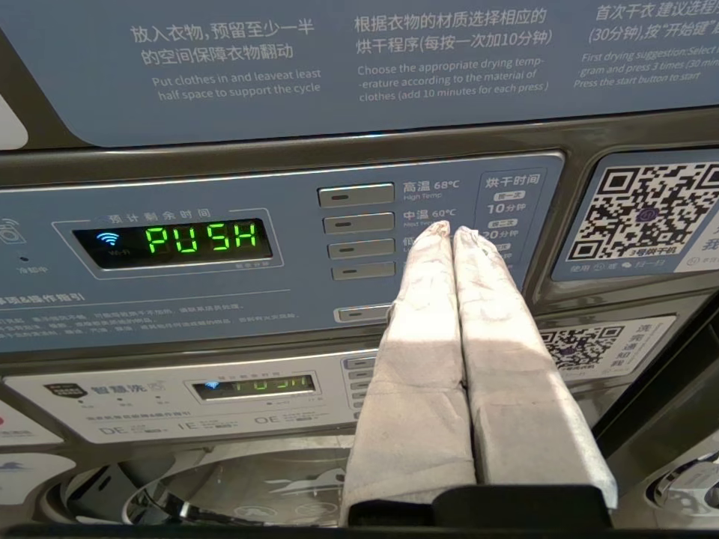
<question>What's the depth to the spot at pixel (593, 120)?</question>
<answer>16.8 centimetres</answer>
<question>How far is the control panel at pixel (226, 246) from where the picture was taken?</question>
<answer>20.4 centimetres</answer>
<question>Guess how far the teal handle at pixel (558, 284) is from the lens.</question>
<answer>can't see any teal handle</answer>
